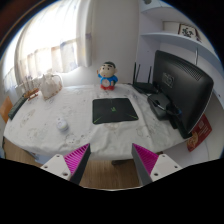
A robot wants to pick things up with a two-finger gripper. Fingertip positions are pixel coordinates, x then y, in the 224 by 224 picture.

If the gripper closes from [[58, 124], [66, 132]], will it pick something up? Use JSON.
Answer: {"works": false, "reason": "finger_hits_object"}

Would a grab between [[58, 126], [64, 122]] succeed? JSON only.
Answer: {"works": false, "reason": "too_narrow"}

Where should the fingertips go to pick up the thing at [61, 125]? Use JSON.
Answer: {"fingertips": [[55, 128], [67, 120]]}

